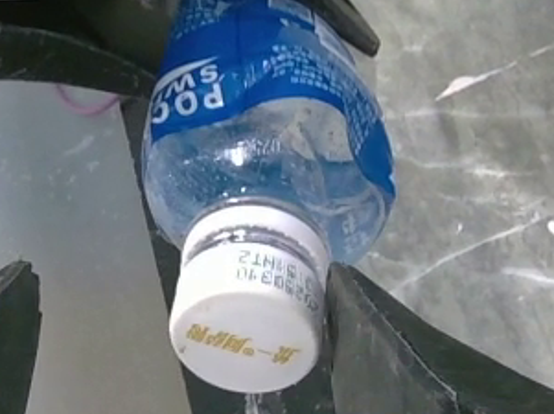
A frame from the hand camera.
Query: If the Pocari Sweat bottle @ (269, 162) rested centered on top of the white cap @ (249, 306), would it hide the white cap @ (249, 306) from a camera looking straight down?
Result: yes
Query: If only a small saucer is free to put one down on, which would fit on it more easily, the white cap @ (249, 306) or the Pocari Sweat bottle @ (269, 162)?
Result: the white cap
